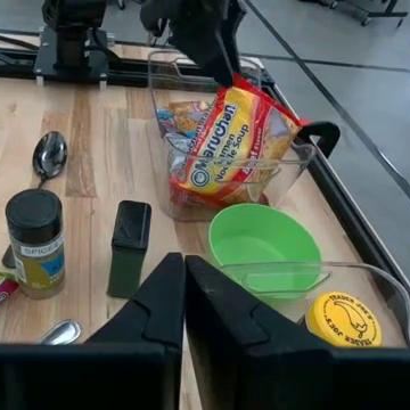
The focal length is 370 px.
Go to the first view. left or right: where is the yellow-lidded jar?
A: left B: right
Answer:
B
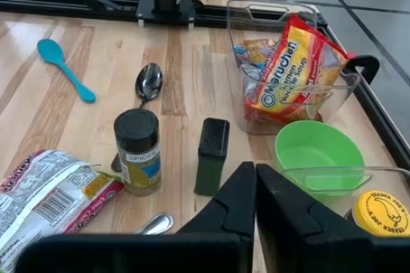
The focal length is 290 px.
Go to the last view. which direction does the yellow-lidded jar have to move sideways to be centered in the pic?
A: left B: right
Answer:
A
